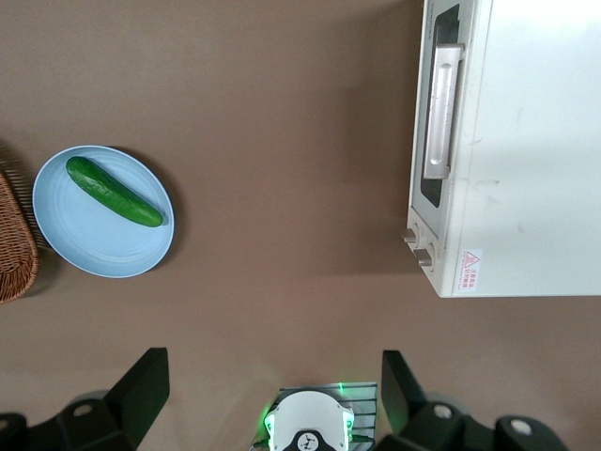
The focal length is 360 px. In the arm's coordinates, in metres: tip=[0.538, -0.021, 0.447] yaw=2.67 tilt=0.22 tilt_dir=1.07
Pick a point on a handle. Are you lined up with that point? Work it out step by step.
Handle: pixel (447, 54)
Going straight down, the gripper lands at: (300, 164)
Error right in the image ~ 0.149 m
Error up in the image ~ 0.139 m
Image right, in the arm's axes = (cos(yaw), sin(yaw)) = (cos(2.67), sin(2.67)) = (-0.891, 0.454)
Image up, in the arm's axes = (-sin(yaw), cos(yaw)) = (-0.454, -0.891)
Move = error right * image right + error up * image up = 0.149 * (-0.891, 0.454) + 0.139 * (-0.454, -0.891) = (-0.196, -0.056) m
Target = tip + move = (0.538, -0.021) + (-0.196, -0.056) = (0.342, -0.077) m
Length of the move = sqrt((-0.196)**2 + (-0.056)**2) = 0.204 m
Lined up (within 0.02 m)? 0.204 >= 0.02, so no
